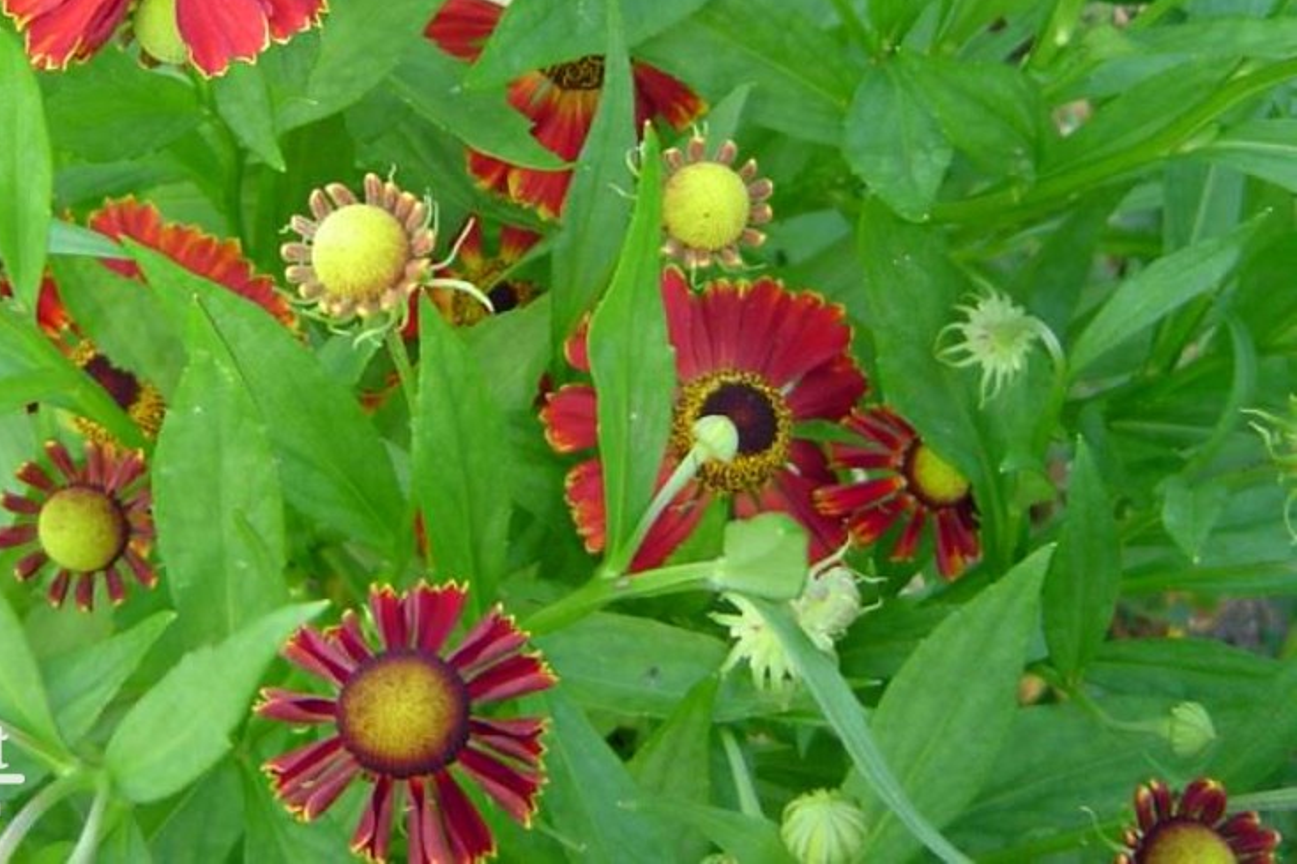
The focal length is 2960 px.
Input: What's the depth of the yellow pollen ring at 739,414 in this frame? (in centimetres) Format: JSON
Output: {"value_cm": 42.7}
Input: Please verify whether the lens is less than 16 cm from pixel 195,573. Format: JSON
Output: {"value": false}
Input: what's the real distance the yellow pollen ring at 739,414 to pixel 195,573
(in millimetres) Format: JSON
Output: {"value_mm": 98}
